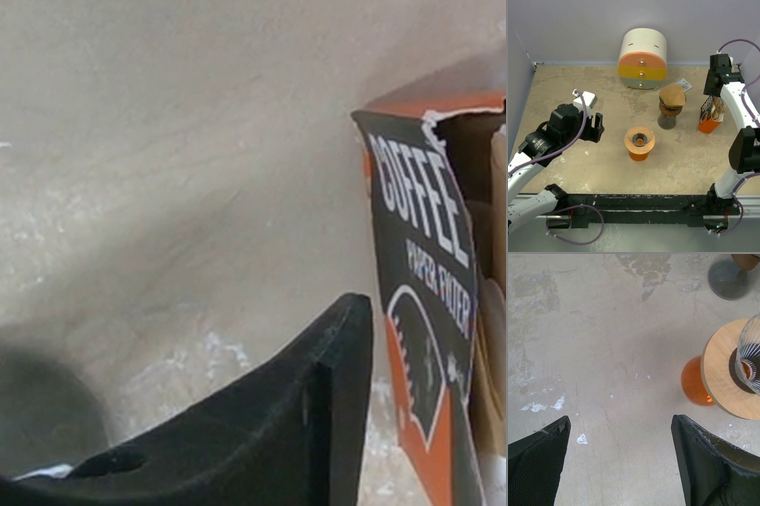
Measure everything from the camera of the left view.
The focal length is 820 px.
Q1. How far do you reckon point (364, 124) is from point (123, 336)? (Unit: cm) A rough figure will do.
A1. ~12 cm

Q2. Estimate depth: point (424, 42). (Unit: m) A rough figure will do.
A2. ~0.29 m

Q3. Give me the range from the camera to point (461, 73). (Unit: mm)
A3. ~293 mm

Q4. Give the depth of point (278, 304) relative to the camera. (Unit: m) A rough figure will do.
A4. ~0.32 m

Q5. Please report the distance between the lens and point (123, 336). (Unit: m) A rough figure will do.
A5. ~0.33 m

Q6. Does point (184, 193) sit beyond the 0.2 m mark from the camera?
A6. yep

